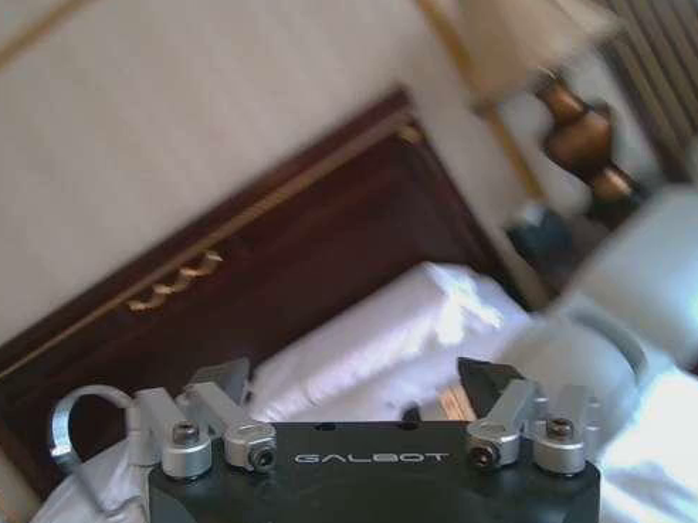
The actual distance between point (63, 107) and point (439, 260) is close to 4.4 ft.
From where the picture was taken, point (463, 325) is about 4.6 ft away.
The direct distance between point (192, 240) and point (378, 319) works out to 2.2 ft.
